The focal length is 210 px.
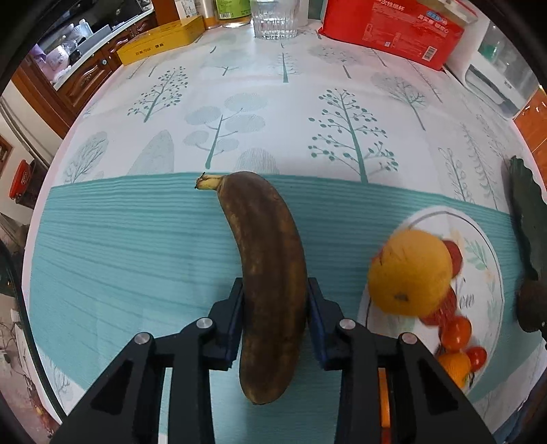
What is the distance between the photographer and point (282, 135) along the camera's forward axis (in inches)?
6.62

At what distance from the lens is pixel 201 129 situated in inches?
6.86

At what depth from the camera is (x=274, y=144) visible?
0.165 m

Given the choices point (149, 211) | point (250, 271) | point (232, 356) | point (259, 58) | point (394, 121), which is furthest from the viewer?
point (259, 58)

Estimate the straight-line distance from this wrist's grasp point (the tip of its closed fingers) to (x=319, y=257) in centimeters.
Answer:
3.7

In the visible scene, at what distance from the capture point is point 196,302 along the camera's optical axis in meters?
0.130

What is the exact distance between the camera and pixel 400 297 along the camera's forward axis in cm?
9.2

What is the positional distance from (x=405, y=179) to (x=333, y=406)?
0.627 ft

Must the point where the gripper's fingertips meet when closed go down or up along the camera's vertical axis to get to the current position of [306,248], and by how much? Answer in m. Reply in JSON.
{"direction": "up", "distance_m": 0.023}

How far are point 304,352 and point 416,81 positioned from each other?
1.296 ft

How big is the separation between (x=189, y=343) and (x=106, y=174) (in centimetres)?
20.5

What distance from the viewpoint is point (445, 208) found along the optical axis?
0.146 metres

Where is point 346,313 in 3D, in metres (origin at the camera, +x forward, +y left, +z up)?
(0.125, -0.049, -0.054)

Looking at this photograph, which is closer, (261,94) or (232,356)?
(232,356)

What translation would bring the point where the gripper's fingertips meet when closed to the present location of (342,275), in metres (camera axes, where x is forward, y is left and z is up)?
(0.002, -0.047, 0.005)

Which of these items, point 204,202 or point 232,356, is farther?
point 204,202

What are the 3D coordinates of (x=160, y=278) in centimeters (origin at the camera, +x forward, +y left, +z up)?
(13.4, 8.1, -3.4)

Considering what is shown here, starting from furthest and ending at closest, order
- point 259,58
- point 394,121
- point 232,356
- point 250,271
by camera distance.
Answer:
point 259,58 → point 394,121 → point 250,271 → point 232,356

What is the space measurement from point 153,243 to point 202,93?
17.5 centimetres

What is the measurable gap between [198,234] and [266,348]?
0.298 ft

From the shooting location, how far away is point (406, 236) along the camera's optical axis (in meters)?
0.098

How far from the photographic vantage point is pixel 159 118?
18.4 cm

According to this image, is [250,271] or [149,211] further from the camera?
[149,211]

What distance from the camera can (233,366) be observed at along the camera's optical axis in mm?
116

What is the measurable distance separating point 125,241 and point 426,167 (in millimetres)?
282

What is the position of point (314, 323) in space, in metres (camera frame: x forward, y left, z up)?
(0.086, -0.019, -0.041)

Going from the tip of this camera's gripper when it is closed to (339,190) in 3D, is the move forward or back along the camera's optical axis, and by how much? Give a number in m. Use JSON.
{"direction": "forward", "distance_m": 0.021}
